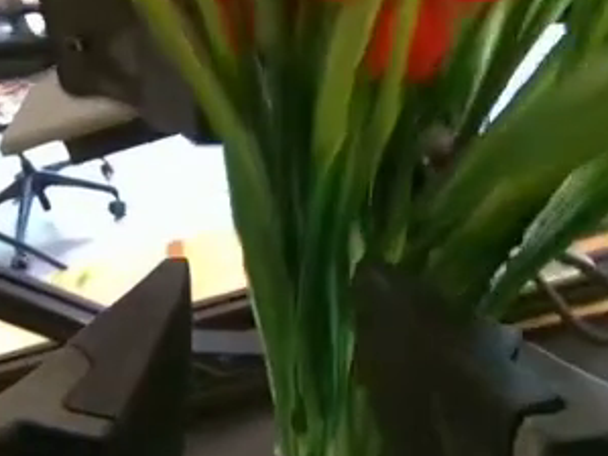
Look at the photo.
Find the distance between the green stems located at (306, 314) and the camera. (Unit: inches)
Around 4.8 in
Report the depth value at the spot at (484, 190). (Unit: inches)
Around 4.4 in
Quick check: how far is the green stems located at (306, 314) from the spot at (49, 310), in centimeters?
Around 25.6 cm
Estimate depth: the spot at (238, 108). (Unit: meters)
Around 0.108 m
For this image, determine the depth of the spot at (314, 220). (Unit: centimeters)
Around 11.4 cm
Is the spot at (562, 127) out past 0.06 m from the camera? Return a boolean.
True
